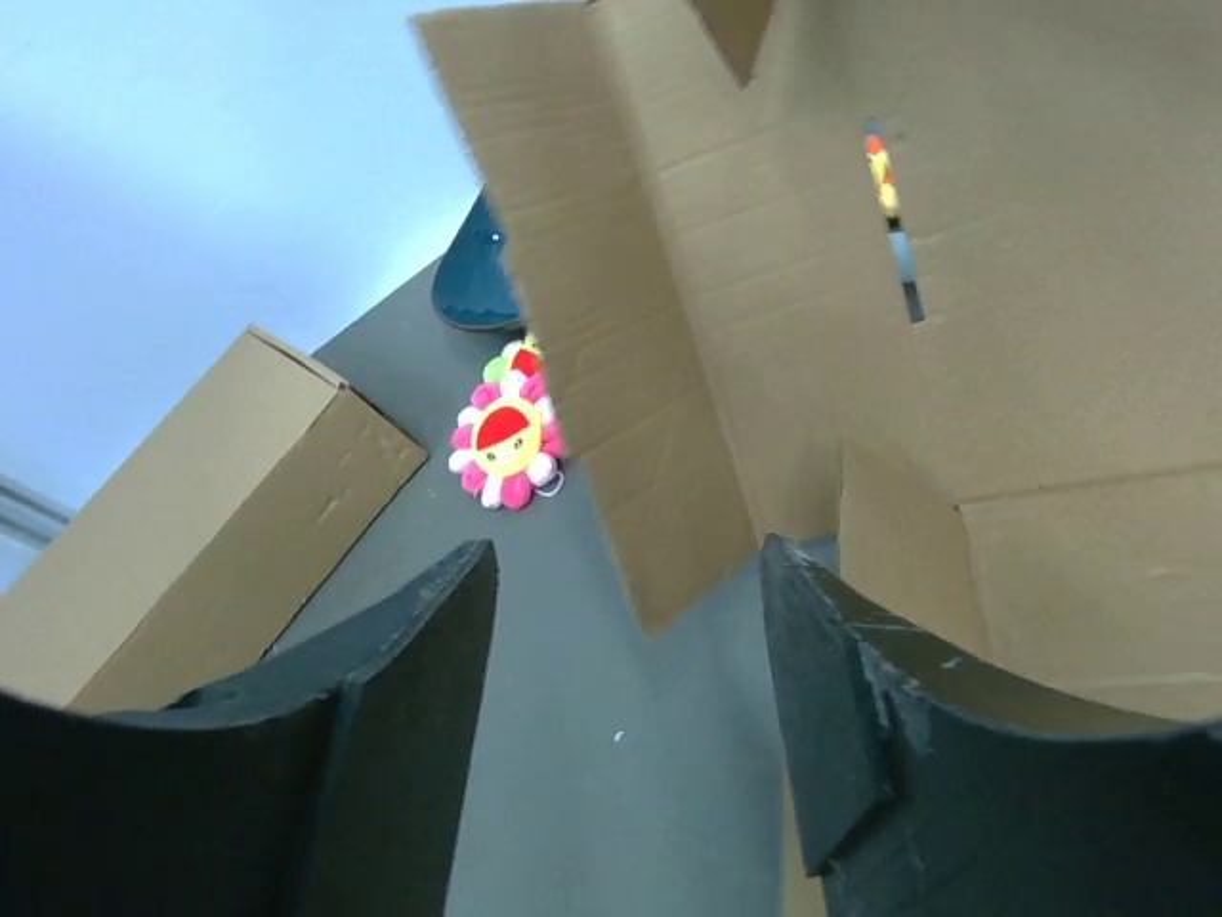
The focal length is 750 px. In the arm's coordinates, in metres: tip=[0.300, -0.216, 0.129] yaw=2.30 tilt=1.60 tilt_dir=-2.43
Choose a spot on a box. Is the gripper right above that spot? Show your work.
Box: at (1020, 497)
Going straight down, the gripper lands at: (809, 746)
Offset right in the image ~ 0.079 m
Offset up in the image ~ 0.054 m
Image right, in the arm's axes = (cos(yaw), sin(yaw)) = (cos(2.30), sin(2.30)) = (-0.666, 0.746)
Image up, in the arm's axes = (-sin(yaw), cos(yaw)) = (-0.746, -0.666)
Move = offset right * image right + offset up * image up = 0.079 * (-0.666, 0.746) + 0.054 * (-0.746, -0.666) = (-0.093, 0.023) m
Goal = tip + move = (0.300, -0.216) + (-0.093, 0.023) = (0.207, -0.193) m
Length of the move = sqrt((-0.093)**2 + 0.023**2) = 0.096 m
Lined up (within 0.02 m)? 0.096 >= 0.02, so no
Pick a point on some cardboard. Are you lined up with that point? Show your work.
Cardboard: at (193, 558)
Going straight down, the gripper lands at: (809, 746)
Offset right in the image ~ -0.267 m
Offset up in the image ~ 0.117 m
Image right, in the arm's axes = (cos(yaw), sin(yaw)) = (cos(2.30), sin(2.30)) = (-0.666, 0.746)
Image up, in the arm's axes = (-sin(yaw), cos(yaw)) = (-0.746, -0.666)
Move = offset right * image right + offset up * image up = -0.267 * (-0.666, 0.746) + 0.117 * (-0.746, -0.666) = (0.091, -0.277) m
Goal = tip + move = (0.300, -0.216) + (0.091, -0.277) = (0.391, -0.493) m
Length of the move = sqrt(0.091**2 + (-0.277)**2) = 0.292 m
Lined up (within 0.02 m)? 0.292 >= 0.02, so no
